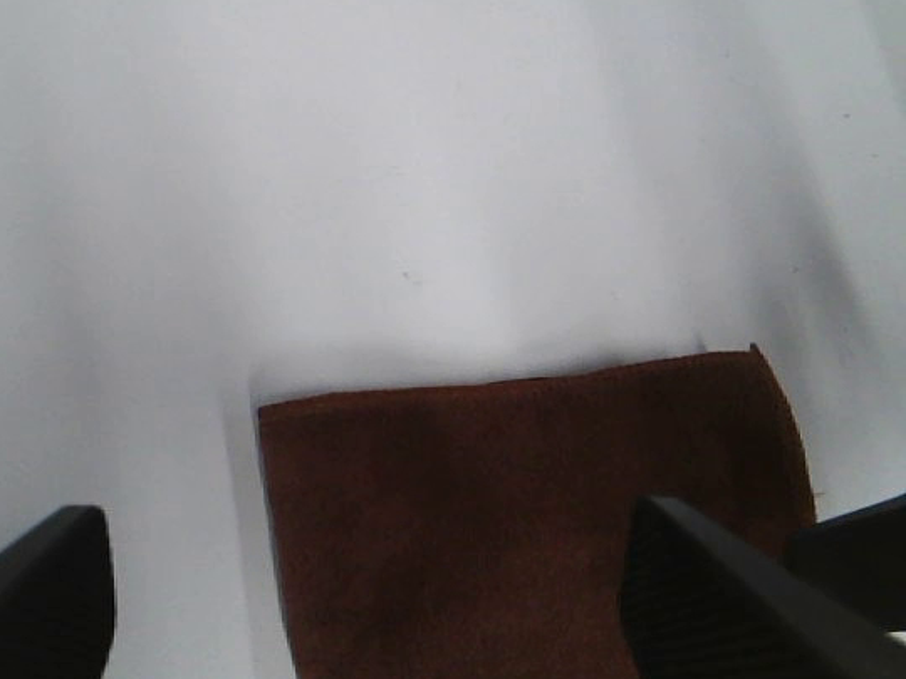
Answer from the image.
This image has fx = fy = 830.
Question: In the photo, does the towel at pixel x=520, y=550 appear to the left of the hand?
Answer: nope

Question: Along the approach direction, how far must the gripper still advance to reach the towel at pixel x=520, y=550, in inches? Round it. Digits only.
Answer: 4

